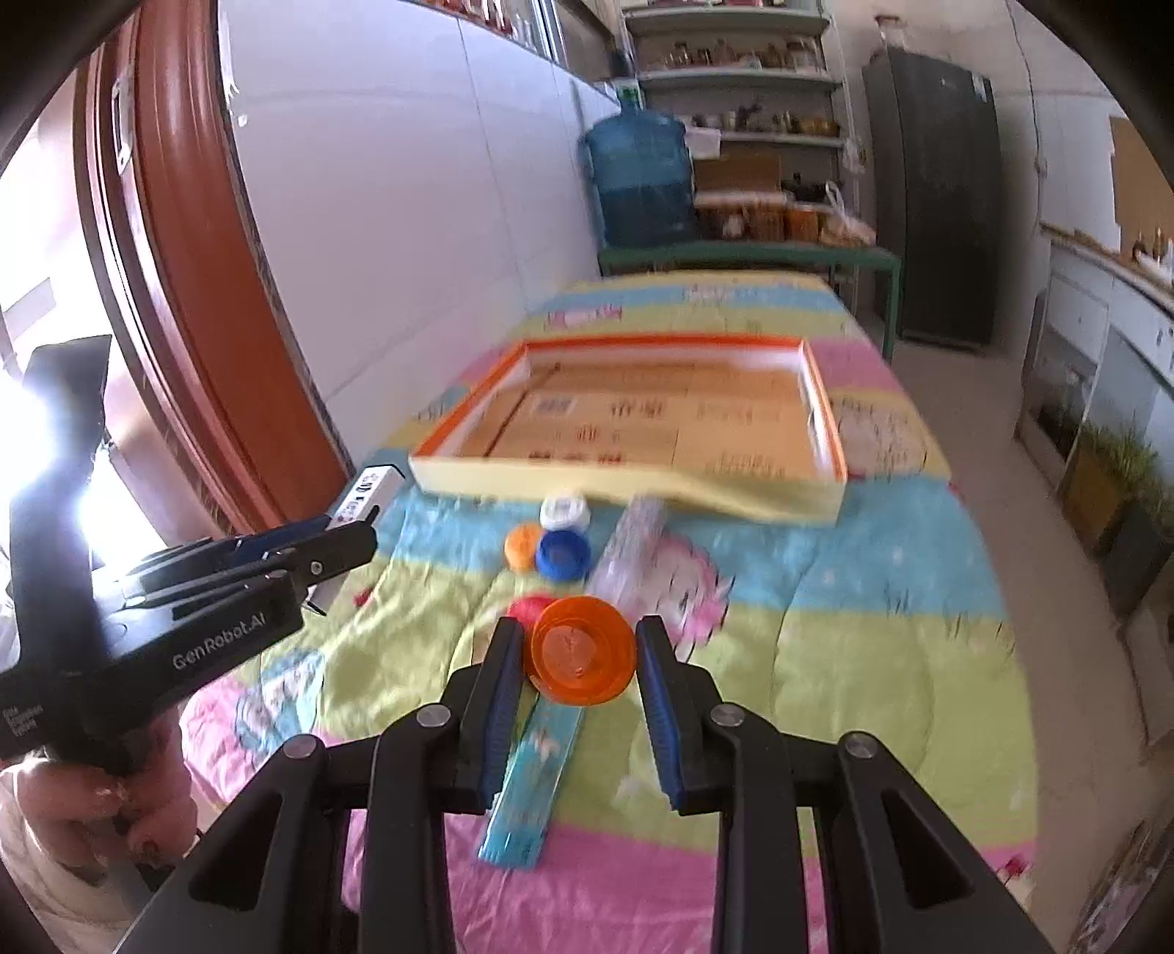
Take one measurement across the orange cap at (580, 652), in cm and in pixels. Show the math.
Actual size ≈ 3.0 cm
Edge pixels: (580, 595), (580, 707)
Size in pixels = 707 − 595 = 112 px
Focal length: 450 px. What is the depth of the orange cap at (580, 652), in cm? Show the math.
Distance = focal length × actual size / size in pixels = 450 × 3.0 / 112 = 12.1 cm
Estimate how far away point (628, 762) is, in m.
0.168
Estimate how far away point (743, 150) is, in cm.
156.5
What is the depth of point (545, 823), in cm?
14.9
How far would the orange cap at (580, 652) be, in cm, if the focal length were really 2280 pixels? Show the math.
Distance = focal length × actual size / size in pixels = 2280 × 3.0 / 112 = 61.1 cm
